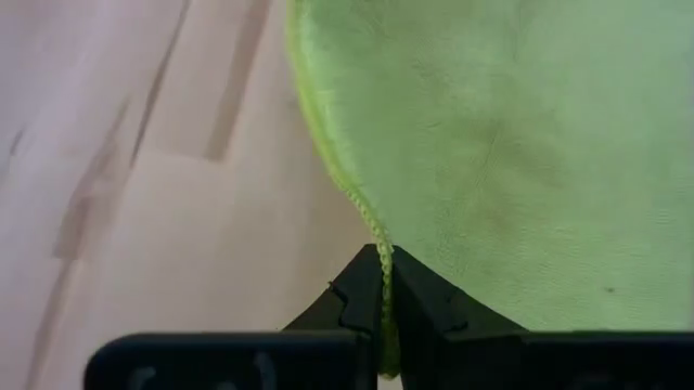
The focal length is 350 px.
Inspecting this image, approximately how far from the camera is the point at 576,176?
0.216 metres

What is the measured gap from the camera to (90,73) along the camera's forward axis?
0.186m

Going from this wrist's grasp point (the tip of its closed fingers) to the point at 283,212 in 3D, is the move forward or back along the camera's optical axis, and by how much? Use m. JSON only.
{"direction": "forward", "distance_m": 0.079}

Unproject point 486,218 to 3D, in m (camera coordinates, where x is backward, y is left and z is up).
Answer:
(-0.202, -0.078, -0.011)

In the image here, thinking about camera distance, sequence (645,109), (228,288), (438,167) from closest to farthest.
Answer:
1. (228,288)
2. (438,167)
3. (645,109)

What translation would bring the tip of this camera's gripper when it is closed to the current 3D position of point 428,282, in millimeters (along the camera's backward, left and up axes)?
(32, -7, 0)

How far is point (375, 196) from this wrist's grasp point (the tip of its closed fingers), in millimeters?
88

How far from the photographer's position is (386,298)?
90 mm

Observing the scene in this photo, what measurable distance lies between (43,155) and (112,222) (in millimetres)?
49

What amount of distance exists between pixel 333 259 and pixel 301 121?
79 millimetres

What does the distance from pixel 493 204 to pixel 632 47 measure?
0.517 ft

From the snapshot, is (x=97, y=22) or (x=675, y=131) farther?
(x=675, y=131)

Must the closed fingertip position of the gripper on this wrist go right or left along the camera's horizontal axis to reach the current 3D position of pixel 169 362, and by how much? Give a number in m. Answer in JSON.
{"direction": "left", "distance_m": 0.028}

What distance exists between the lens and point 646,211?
8.62 inches

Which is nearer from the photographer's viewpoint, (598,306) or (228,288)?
(228,288)

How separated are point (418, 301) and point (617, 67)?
0.258 meters

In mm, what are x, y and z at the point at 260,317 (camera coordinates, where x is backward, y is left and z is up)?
(-177, 45, -61)

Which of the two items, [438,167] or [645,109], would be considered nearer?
[438,167]

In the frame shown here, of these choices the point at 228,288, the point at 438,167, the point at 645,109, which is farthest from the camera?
the point at 645,109

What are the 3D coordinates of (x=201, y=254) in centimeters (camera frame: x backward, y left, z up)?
(-17.8, 7.6, -2.8)

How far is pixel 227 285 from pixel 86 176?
91 mm

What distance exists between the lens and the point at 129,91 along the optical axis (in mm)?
188

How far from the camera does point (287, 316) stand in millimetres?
179

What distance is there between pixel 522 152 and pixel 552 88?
0.051 metres

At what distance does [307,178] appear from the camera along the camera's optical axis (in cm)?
19.4

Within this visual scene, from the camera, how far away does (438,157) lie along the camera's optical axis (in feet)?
0.666

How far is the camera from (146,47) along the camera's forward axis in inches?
7.62
